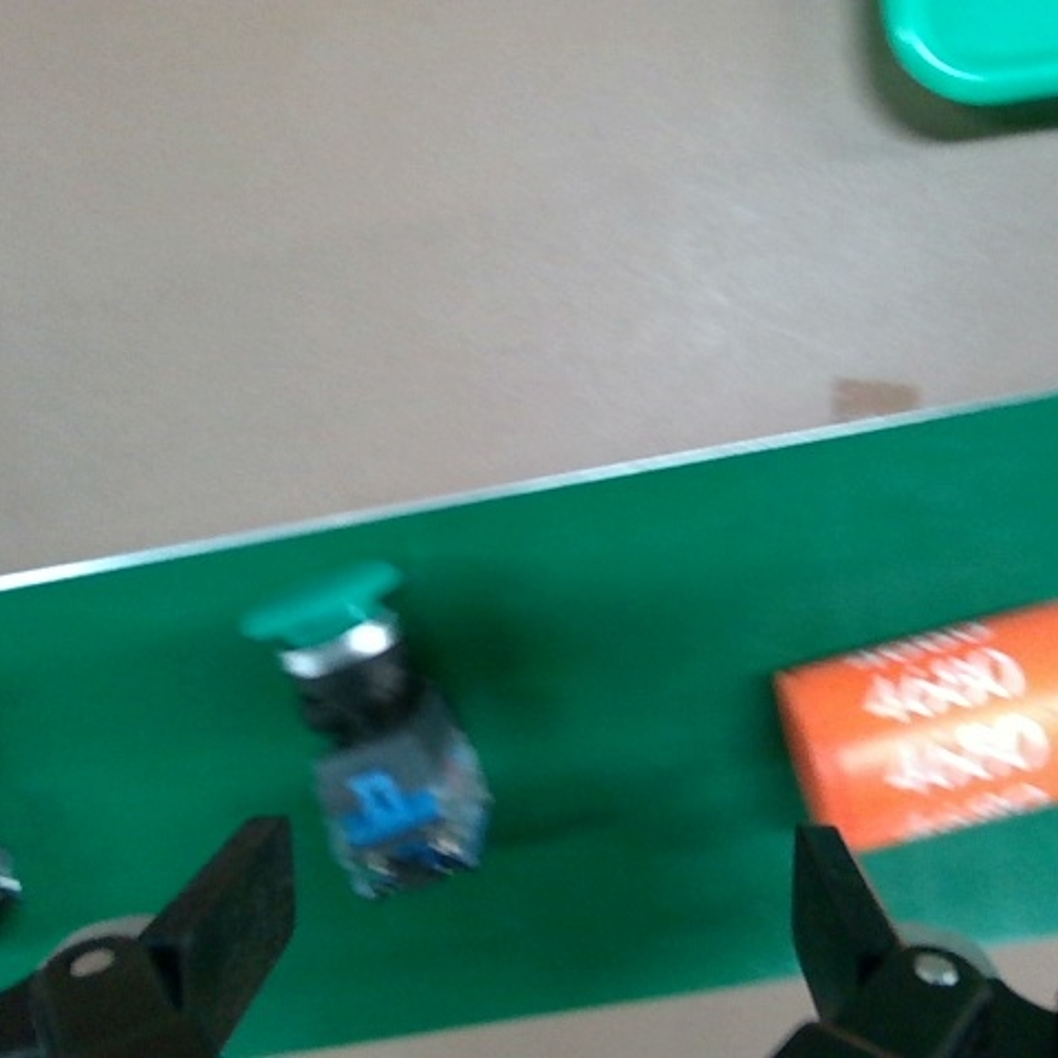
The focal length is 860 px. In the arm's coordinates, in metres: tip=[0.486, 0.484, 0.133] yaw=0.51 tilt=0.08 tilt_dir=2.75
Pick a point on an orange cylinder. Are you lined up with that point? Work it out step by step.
Orange cylinder: at (1006, 715)
Going straight down, the gripper lands at: (577, 737)
Error right in the picture ≈ 0.103 m
Error up in the picture ≈ 0.012 m
Picture right, in the arm's axes = (cos(yaw), sin(yaw)) = (cos(0.51), sin(0.51)) = (0.873, 0.488)
Picture up, in the arm's axes = (-sin(yaw), cos(yaw)) = (-0.488, 0.873)
Move = error right × picture right + error up × picture up = 0.103 × (0.873, 0.488) + 0.012 × (-0.488, 0.873) = (0.084, 0.061) m
New position = tip + move = (0.486, 0.484) + (0.084, 0.061) = (0.570, 0.545) m
Distance to move = √(0.084² + 0.061²) = 0.104 m
Lined up (within 0.02 m)? 0.104 ≥ 0.02, so no
